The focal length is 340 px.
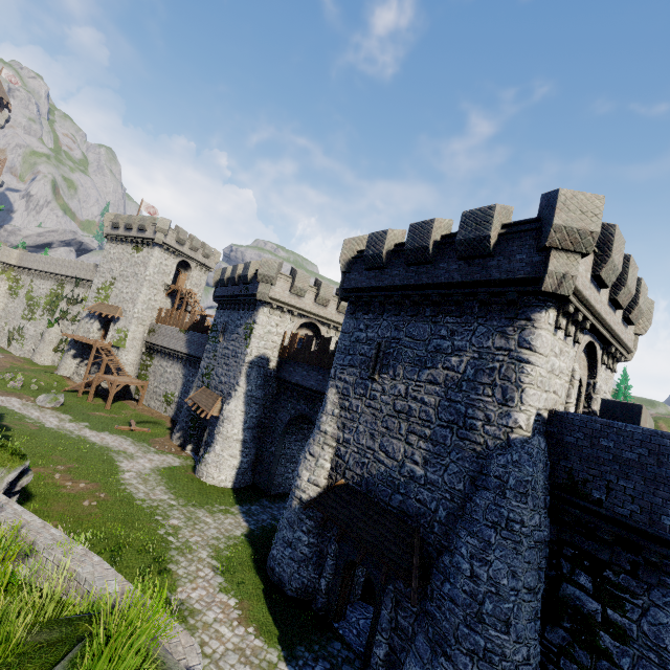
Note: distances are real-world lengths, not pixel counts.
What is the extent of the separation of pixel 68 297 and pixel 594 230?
63.5 meters

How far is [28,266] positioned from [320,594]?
6896 centimetres

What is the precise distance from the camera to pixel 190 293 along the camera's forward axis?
44688 millimetres

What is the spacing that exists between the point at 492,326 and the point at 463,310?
4.45 feet

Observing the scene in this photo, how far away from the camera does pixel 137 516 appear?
17844 millimetres

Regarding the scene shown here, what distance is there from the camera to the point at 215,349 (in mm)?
31000

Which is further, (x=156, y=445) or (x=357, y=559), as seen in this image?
(x=156, y=445)

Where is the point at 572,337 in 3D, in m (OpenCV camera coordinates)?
(8.65, 0.10, 12.23)

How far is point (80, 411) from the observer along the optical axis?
3300cm

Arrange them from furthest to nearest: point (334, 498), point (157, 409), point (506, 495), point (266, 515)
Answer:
point (157, 409)
point (266, 515)
point (334, 498)
point (506, 495)

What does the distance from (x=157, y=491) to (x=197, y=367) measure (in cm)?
1758

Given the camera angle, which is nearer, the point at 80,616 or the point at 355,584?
the point at 80,616

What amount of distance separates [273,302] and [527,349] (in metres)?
19.2

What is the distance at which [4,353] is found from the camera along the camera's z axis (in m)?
49.2

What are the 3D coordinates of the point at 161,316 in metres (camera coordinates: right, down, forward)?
(-22.84, -2.41, 44.16)

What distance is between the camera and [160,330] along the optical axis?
4231 cm

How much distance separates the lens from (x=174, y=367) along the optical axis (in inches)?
1559

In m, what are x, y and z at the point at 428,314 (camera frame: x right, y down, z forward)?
(3.91, -0.85, 13.98)

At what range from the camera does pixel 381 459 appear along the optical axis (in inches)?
548

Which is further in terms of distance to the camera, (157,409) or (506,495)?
(157,409)

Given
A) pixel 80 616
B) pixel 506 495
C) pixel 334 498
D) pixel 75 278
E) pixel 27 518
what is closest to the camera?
pixel 80 616

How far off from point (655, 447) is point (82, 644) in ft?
41.3

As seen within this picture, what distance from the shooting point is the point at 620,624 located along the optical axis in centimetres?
887
